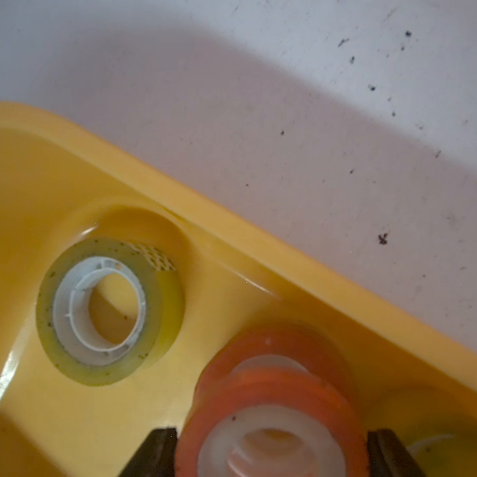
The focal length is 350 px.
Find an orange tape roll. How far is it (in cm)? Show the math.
Position in the image: (272, 428)
Endpoints: (179, 439), (365, 439)
Apparent size = 365 - 179 = 186 px
Actual size ≈ 4.7 cm
Distance = focal length · actual size / apparent size = 350 · 4.7 / 186 = 8.8 cm
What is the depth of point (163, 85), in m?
0.141
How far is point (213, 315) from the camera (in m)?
0.137
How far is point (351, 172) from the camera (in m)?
0.131
